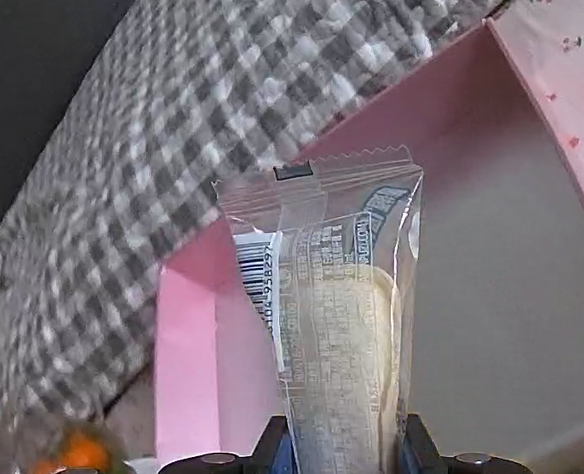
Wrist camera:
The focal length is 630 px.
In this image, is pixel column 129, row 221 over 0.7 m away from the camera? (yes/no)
no
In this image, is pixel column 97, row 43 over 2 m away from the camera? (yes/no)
no
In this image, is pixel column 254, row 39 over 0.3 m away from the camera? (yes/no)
yes
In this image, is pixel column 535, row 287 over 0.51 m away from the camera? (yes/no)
no
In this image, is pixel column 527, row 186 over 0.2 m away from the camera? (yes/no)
yes
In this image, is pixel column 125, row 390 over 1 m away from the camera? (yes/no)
no
